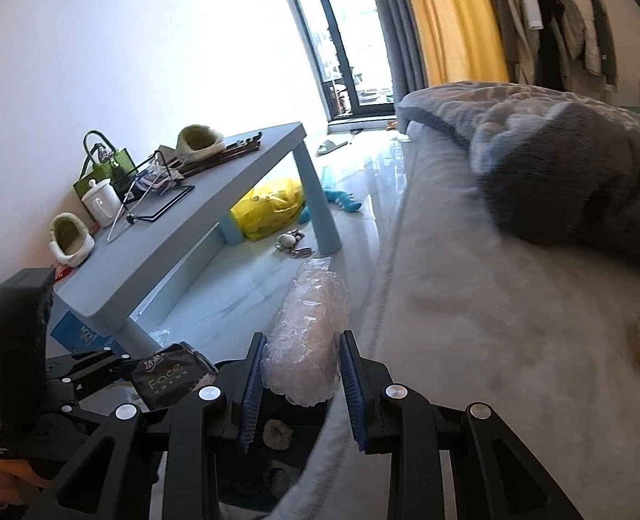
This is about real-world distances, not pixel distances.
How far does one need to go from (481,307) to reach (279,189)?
110.8cm

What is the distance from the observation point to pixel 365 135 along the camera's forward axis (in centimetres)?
187.2

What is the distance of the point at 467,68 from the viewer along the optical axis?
1179mm

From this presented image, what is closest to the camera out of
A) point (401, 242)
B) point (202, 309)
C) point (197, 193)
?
point (401, 242)

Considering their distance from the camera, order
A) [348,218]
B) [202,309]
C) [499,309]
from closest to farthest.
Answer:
[499,309] < [202,309] < [348,218]

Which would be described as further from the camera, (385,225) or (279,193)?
(279,193)

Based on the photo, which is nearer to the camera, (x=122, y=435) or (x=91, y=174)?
(x=122, y=435)

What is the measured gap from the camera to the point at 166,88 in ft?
2.750

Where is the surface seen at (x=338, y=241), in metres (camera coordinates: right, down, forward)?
(0.066, -0.063, 1.000)

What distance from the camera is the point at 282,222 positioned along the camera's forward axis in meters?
1.174

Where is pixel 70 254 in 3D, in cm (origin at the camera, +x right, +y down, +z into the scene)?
(-56.4, -1.6, 46.2)

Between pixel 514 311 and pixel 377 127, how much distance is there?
2.074m

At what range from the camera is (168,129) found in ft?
2.928

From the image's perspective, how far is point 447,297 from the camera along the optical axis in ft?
0.697

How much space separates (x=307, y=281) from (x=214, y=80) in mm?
1333

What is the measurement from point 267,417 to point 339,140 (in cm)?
182.5

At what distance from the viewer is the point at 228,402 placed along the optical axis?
7.7cm

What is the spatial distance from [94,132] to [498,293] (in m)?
0.949

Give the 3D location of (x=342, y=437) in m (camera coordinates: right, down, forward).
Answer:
(0.016, 0.116, 0.160)

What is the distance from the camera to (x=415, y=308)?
0.219 metres

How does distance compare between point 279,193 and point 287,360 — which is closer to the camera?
point 287,360

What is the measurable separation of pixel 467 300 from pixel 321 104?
225.0cm

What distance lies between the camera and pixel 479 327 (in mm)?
182
